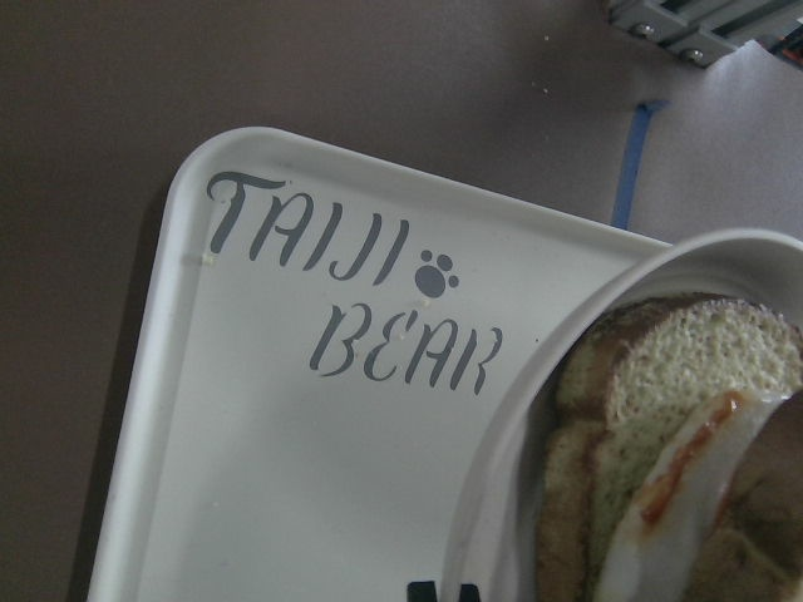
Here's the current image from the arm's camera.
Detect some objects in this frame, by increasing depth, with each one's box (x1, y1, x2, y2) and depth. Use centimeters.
bread slice: [684, 393, 803, 602], 12.8 cm
white food strip: [593, 393, 783, 602], 14.2 cm
bread slice: [536, 293, 803, 602], 16.1 cm
white tray: [89, 128, 665, 602], 23.2 cm
blue strip: [611, 100, 669, 230], 28.8 cm

